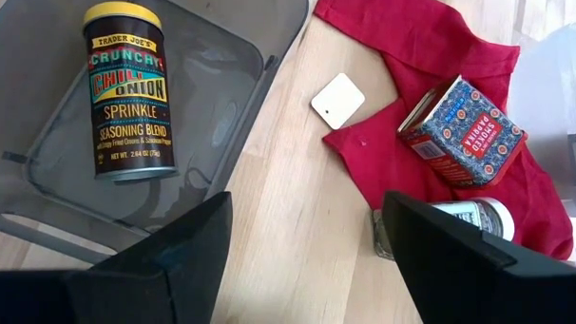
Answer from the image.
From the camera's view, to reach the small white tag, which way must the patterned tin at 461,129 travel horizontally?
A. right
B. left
B.
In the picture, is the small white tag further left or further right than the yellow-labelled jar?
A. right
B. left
A.
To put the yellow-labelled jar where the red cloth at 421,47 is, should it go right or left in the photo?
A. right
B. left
A.
